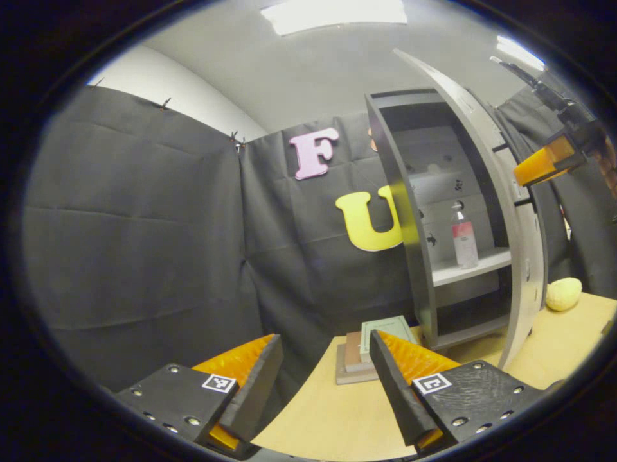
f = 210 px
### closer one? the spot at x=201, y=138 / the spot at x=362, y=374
Closer: the spot at x=362, y=374

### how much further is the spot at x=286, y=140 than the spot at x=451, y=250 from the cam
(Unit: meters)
0.600 metres more distance.

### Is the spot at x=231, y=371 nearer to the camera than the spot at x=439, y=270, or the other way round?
The spot at x=231, y=371.

